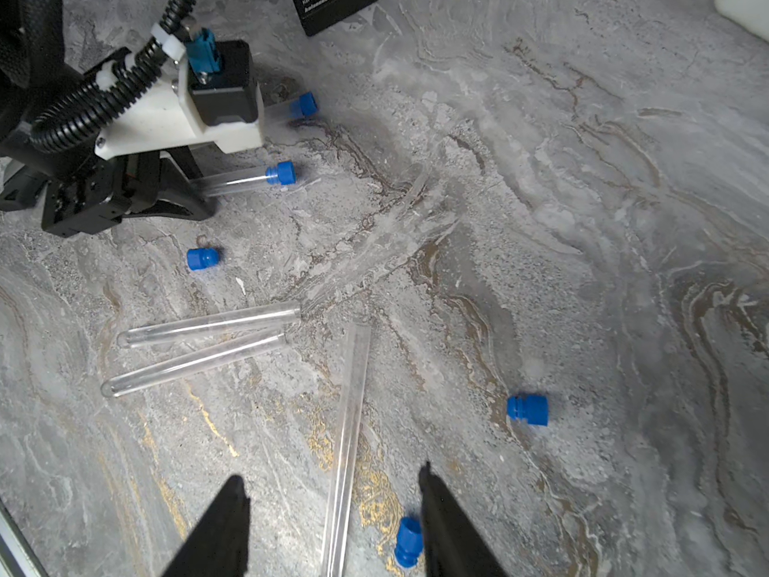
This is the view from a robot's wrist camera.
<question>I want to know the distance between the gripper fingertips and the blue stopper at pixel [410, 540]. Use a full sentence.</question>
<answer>The blue stopper at pixel [410, 540] lies roughly 15.7 cm from the fingertips.</answer>
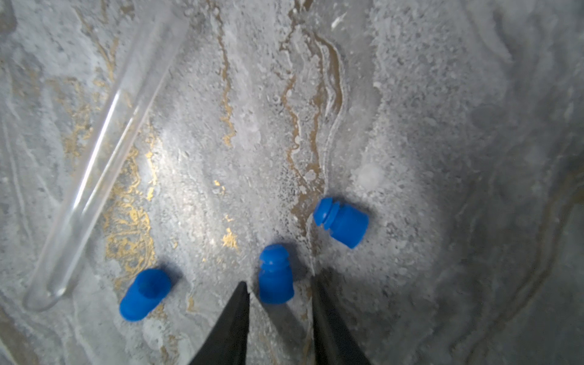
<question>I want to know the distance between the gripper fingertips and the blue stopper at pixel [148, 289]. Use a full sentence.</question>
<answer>The blue stopper at pixel [148, 289] lies roughly 6.3 cm from the fingertips.</answer>
